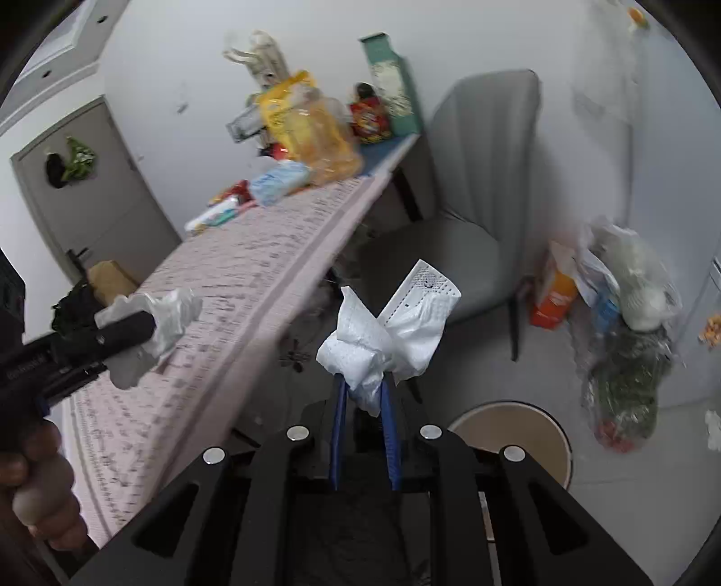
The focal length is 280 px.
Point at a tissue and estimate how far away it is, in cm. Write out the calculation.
Location: (399, 341)
Endpoints: (340, 310), (432, 355)
Size in the image = √((432 − 340)² + (355 − 310)²) = 102 px
Real size ≈ 4.5 cm
Distance = focal length × real size / size in the image = 280 × 4.5 / 102 = 12.4 cm
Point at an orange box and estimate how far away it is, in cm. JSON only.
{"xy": [557, 291], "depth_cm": 76.4}
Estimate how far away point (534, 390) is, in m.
0.774
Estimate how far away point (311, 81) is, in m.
0.511
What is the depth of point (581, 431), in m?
0.599
